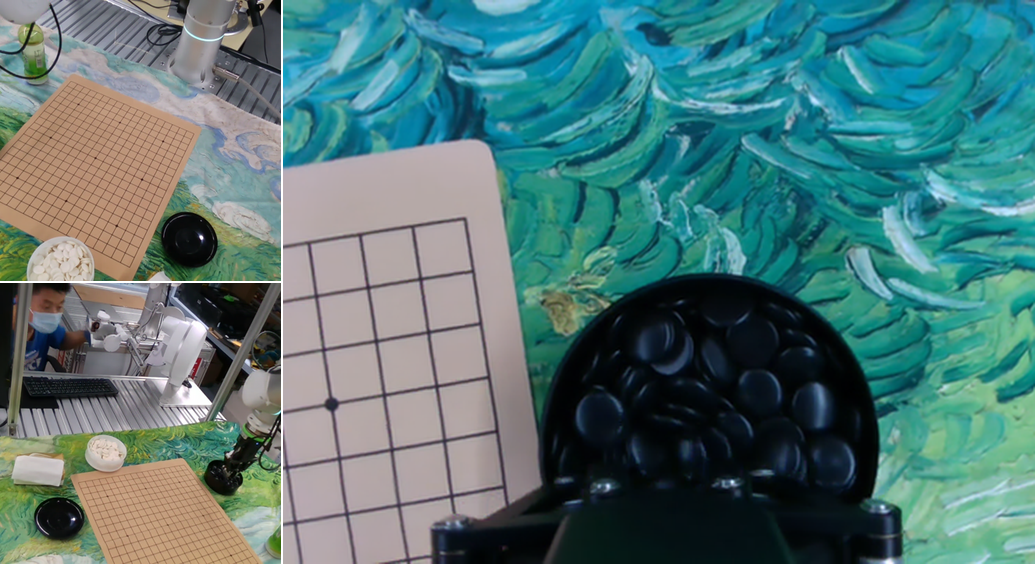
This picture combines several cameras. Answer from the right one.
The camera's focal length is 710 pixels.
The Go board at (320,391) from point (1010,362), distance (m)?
My estimate is 0.308 meters.
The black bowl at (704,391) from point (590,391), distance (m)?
My estimate is 0.045 meters.
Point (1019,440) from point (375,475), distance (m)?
My estimate is 0.288 meters.
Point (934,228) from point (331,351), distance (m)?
My estimate is 0.275 meters.
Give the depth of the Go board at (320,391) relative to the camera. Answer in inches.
12.3 inches or so.
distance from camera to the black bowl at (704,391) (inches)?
11.1 inches from the camera.
